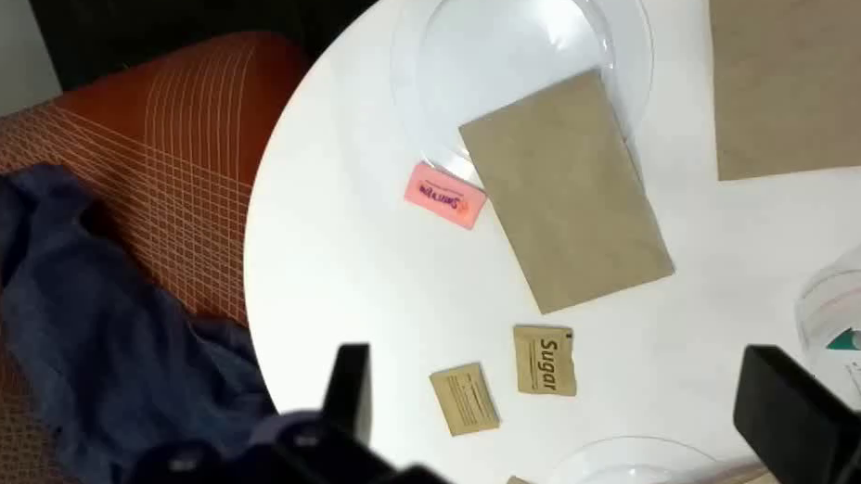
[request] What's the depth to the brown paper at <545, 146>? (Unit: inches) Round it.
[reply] 19 in or so.
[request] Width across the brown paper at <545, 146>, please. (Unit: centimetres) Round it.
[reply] Just about 10 cm.
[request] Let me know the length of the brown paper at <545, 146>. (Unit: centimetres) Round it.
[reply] Best guess, 16 cm.
